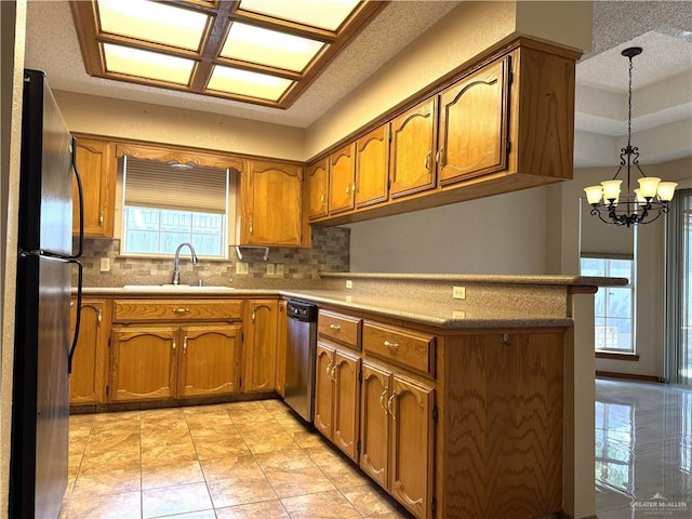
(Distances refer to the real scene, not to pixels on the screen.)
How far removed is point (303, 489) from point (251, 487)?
0.83 feet

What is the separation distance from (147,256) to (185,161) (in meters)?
0.88

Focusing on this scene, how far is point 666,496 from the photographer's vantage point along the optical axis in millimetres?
2281

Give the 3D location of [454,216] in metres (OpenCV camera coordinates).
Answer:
(1.17, -0.46, 5.06)

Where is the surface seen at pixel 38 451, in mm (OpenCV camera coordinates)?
(-929, 579, 1420)

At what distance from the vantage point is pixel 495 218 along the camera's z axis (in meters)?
5.40

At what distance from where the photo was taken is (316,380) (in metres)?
3.00

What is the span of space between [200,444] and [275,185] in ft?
7.70

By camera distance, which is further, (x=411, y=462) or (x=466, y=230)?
(x=466, y=230)

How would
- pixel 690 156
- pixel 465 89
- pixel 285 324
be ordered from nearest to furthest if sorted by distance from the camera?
pixel 465 89 < pixel 285 324 < pixel 690 156

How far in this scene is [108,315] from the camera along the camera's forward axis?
3.39 meters

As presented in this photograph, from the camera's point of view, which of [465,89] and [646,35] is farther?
[646,35]

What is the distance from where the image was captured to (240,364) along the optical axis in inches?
149

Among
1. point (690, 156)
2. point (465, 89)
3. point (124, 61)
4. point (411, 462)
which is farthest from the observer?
point (690, 156)

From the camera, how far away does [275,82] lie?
3.38 meters

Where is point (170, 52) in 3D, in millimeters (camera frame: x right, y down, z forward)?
(-1048, -1235, 2805)

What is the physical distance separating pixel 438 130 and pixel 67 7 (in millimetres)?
2055

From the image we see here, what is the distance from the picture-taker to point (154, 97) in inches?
151

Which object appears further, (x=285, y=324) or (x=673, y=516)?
(x=285, y=324)

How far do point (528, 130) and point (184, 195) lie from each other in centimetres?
312

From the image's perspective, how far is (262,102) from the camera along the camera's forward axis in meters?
3.70

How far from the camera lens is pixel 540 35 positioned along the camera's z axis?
206 centimetres

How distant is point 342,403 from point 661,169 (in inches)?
193
